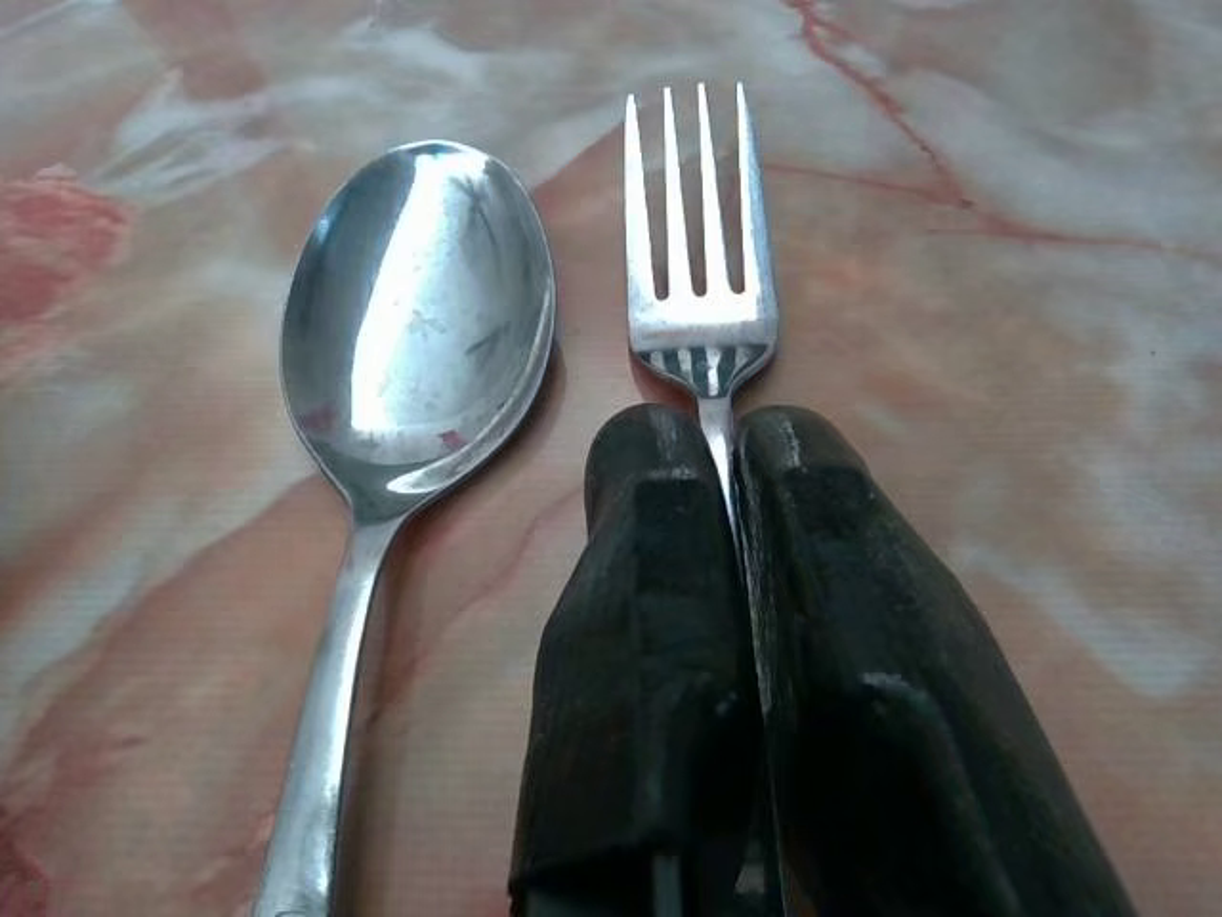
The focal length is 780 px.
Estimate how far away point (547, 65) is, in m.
0.177
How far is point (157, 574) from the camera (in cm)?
10.9
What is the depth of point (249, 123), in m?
0.170
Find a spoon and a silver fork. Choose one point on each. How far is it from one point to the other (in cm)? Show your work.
Spoon: pixel (422, 297), depth ≈ 11.3 cm
Silver fork: pixel (711, 339), depth ≈ 12.5 cm
Offset in the image plane ≈ 4.4 cm
Depth offset = 12.5 - 11.3 = 1.2 cm
Total distance = √(offset in the image plane² + depth offset²) = √(4.4² + 1.2²) = 4.6 cm
